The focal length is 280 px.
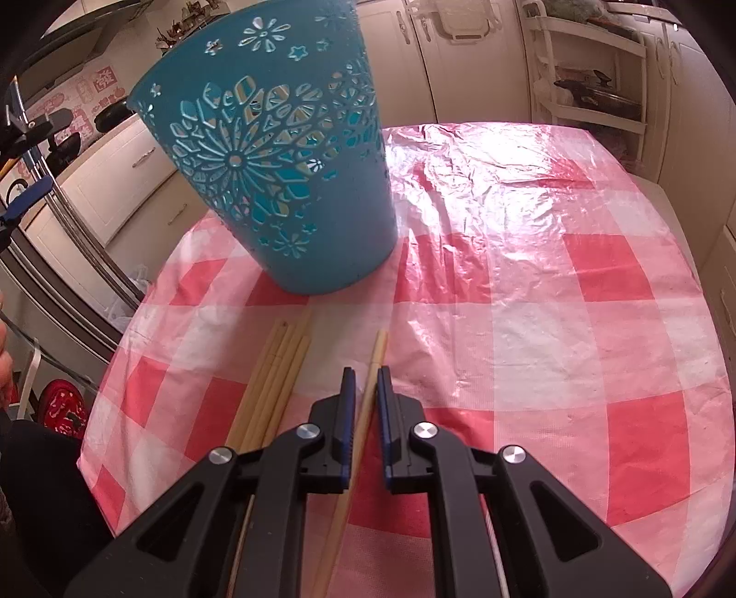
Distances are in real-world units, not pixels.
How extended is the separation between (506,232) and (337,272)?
111 millimetres

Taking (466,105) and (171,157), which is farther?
(466,105)

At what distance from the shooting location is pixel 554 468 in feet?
0.266

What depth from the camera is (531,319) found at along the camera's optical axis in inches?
4.92

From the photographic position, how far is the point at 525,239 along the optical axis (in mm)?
156

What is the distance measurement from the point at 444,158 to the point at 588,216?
14.7 centimetres

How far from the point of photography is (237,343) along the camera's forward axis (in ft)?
0.564

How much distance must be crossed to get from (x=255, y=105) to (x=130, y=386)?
9.45 inches

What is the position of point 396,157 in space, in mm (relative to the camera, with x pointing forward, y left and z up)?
(263, -30, 156)

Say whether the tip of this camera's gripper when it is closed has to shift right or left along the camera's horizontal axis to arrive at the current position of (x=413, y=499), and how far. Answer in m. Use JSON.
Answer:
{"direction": "right", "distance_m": 0.017}

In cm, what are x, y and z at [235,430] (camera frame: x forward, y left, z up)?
(13.2, 7.2, -6.7)

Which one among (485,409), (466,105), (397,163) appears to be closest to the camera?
(485,409)

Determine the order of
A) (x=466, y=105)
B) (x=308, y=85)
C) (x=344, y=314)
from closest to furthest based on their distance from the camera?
(x=308, y=85), (x=344, y=314), (x=466, y=105)

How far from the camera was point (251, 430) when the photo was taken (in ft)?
0.425

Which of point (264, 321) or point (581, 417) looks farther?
point (264, 321)

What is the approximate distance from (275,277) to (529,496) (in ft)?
0.567

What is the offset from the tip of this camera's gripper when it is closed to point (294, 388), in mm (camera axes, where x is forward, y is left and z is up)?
(12, 40, -5)

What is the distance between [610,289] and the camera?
0.381 ft

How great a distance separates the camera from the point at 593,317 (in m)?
0.113

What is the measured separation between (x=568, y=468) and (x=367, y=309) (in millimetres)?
131

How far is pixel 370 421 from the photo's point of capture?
0.119 metres

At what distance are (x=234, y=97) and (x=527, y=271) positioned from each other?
16.6 centimetres

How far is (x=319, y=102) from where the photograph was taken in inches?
3.57

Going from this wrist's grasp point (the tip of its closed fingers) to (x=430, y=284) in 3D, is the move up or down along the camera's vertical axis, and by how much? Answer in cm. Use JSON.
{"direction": "up", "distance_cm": 5.0}

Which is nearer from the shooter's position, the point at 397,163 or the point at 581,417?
the point at 581,417

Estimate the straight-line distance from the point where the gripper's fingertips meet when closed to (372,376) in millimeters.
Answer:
5

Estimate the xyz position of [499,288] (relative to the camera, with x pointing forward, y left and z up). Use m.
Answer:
(0.142, -0.072, 0.011)
